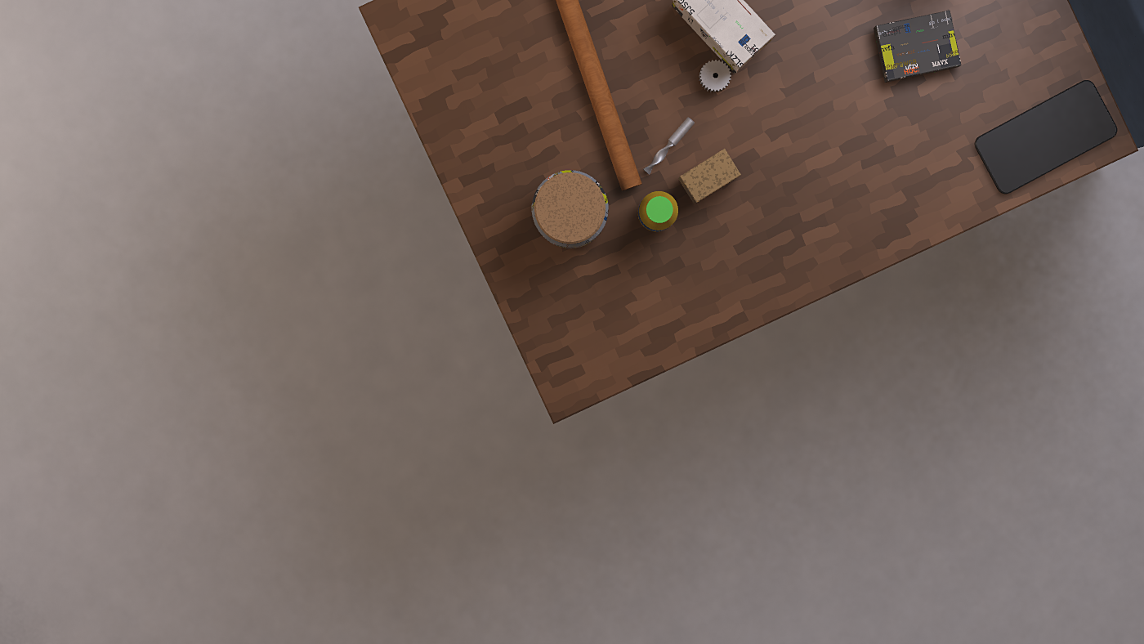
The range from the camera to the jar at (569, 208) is 2.75 m.
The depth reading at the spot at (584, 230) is 2.75 m.
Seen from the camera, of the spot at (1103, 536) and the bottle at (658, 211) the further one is the spot at (1103, 536).
